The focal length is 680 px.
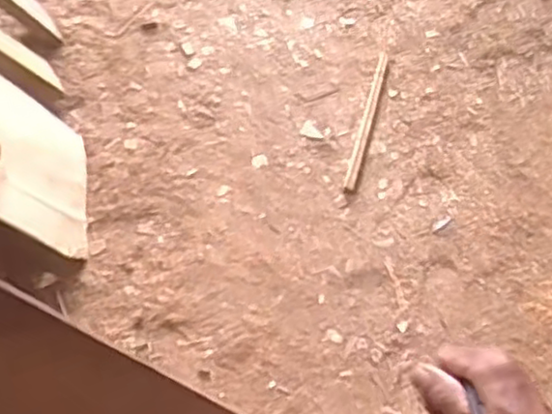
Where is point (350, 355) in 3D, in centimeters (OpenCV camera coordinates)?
(16.1, 31.3, 147.7)

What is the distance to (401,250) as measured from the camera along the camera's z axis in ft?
5.212

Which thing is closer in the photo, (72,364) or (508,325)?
(72,364)

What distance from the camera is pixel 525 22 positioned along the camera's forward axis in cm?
182.7

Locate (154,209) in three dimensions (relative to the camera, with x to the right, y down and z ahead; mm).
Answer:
(-275, 2, 1618)

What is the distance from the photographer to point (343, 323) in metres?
1.509

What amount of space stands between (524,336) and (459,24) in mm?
877

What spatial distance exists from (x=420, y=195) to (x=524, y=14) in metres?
0.648

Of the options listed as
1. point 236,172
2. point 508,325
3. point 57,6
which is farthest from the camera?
point 57,6

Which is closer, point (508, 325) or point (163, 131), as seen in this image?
point (508, 325)

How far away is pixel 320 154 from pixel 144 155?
42.5cm

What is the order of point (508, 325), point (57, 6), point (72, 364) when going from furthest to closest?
point (57, 6) > point (508, 325) > point (72, 364)

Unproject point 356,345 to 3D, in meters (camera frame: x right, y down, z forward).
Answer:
(0.175, 0.295, 1.487)

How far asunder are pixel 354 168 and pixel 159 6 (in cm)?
72.4

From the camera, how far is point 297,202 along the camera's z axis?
1.650 m

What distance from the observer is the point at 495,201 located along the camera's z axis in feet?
5.338

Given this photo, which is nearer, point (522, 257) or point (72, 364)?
point (72, 364)

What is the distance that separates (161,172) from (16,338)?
1.275 meters

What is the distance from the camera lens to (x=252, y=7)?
191.8 centimetres

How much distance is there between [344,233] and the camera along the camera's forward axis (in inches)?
63.43

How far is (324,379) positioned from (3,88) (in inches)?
34.81

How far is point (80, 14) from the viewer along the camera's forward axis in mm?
1870

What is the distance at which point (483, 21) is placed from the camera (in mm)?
1859
